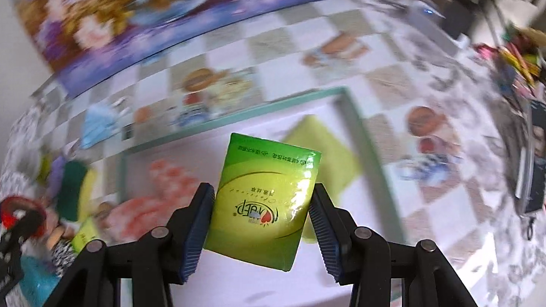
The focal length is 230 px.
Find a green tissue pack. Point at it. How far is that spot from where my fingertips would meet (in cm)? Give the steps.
Where the fingertips would meet: pixel (260, 190), depth ~ 12.9 cm
Green tissue pack: pixel (268, 178), depth ~ 10.6 cm
Ahead = object depth - fingertip depth = 10.6 - 12.9 = -2.3 cm
Right of the fingertips ~ 0.3 cm
Down from the fingertips ~ -1.2 cm
Distance = sqrt(ahead**2 + right**2 + down**2) = sqrt((-2.3)**2 + 0.3**2 + (-1.2)**2) = 2.6 cm
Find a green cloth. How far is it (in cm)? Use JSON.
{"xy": [339, 167], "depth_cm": 21.2}
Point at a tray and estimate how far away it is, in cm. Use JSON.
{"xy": [232, 297], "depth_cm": 19.2}
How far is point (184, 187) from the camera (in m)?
0.215
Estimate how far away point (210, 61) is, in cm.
33.6
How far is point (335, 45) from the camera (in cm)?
30.5
